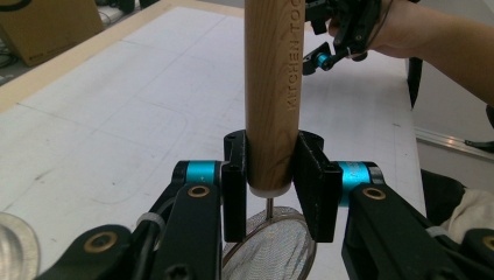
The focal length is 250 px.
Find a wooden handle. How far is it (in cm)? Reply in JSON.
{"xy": [275, 16], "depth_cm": 8.2}
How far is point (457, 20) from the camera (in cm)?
32.1
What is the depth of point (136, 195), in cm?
24.9
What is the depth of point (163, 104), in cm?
34.6
